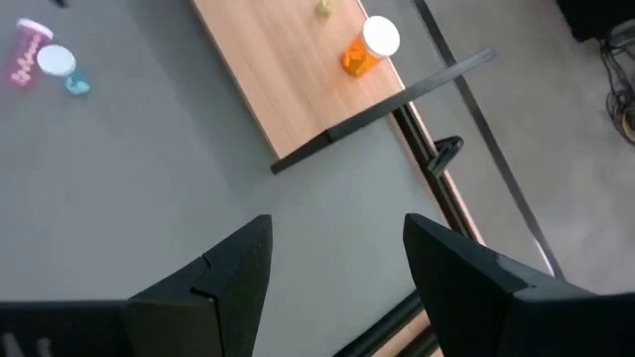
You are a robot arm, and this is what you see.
What's farther from the viewpoint: the orange bottle at (366, 49) or the spot at pixel (376, 239)? -> spot at pixel (376, 239)
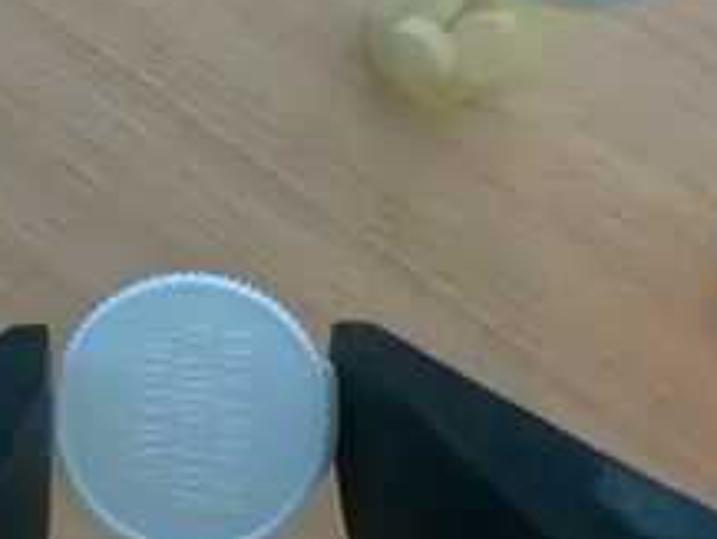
What's farther from the viewpoint: the spot at pixel (44, 143) or the white-capped bottle at (196, 414)? -> spot at pixel (44, 143)
